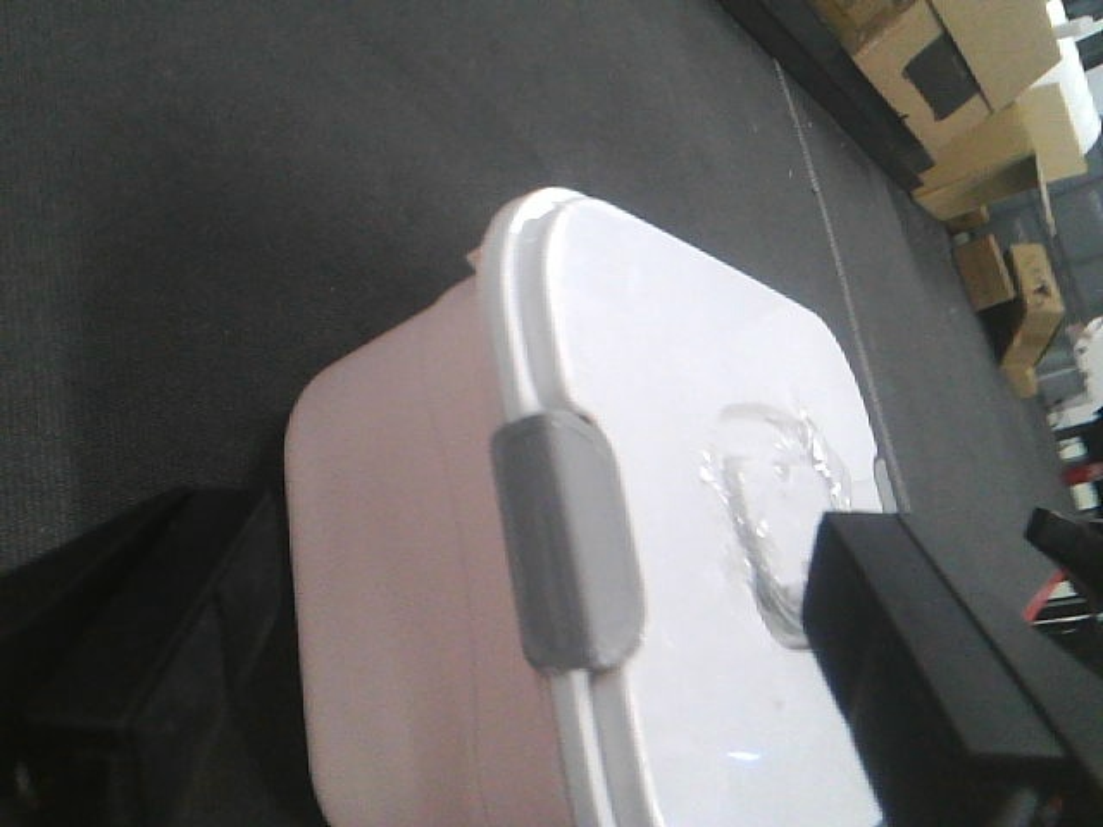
Give me the width of the grey latch at (560, 498), please. (Unit: mm) No need to be exact. Return JSON.
Answer: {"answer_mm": 34}
Before I go further, how long is the grey latch at (560, 498) in mm? No need to be exact. Return JSON.
Answer: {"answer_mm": 65}
